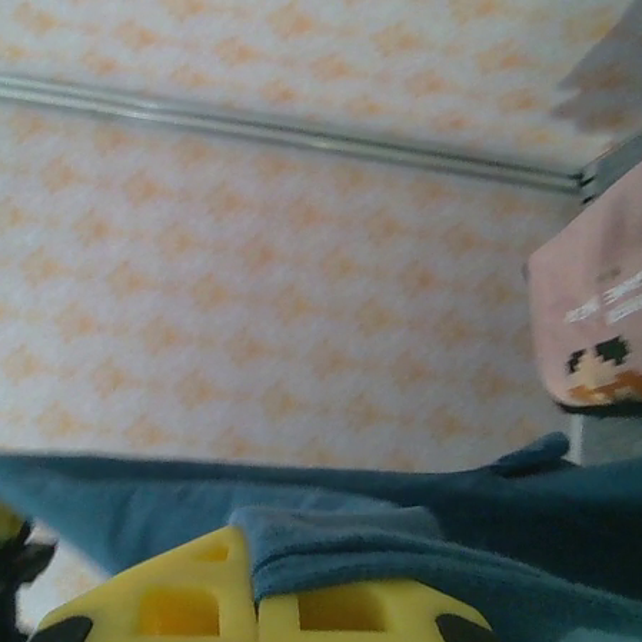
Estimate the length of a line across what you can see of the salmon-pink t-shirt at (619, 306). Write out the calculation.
Physical size ≈ 20.7 cm
Edges: (619, 180), (619, 401)
Size in the image = 401 - 180 = 221 px
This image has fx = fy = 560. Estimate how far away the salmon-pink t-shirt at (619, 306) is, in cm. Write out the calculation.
Depth = focal length × physical size / size in the image = 560 × 20.7 / 221 = 52.5 cm
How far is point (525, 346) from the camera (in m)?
0.844
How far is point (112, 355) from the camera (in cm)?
79.9
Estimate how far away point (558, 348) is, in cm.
60.0
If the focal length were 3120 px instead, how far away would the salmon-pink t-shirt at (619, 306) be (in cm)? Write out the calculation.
Depth = focal length × physical size / size in the image = 3120 × 20.7 / 221 = 292.2 cm
